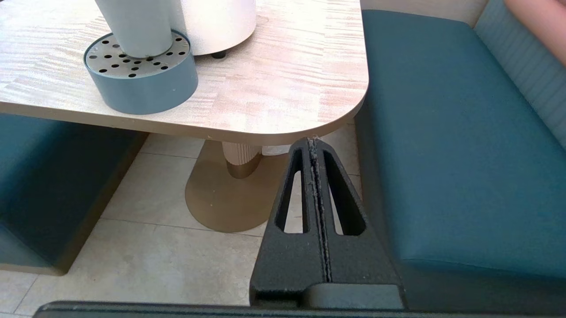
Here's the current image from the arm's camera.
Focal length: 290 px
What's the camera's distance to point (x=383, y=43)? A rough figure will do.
Approximately 111cm.
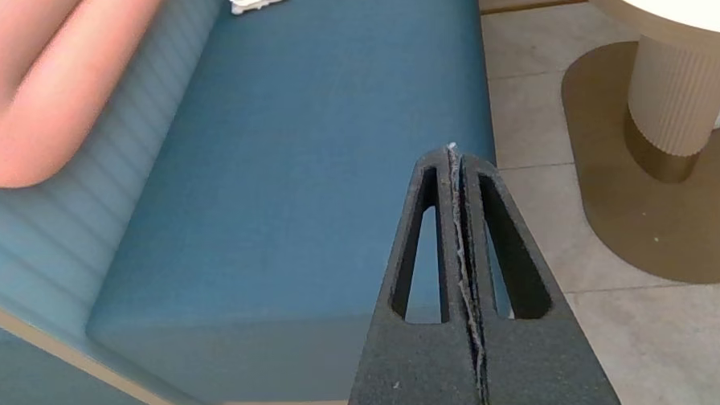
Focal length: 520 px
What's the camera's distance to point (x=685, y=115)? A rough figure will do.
Approximately 97cm.
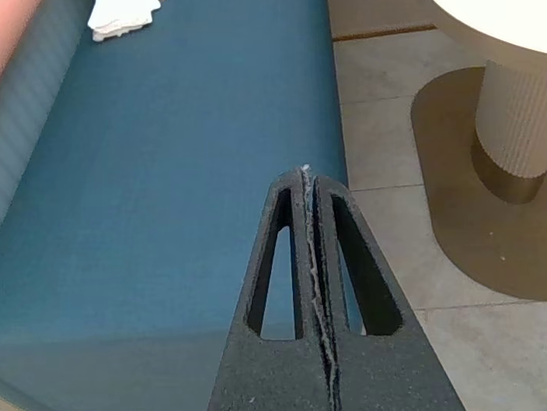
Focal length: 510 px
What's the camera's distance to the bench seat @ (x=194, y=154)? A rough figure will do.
Approximately 77cm.
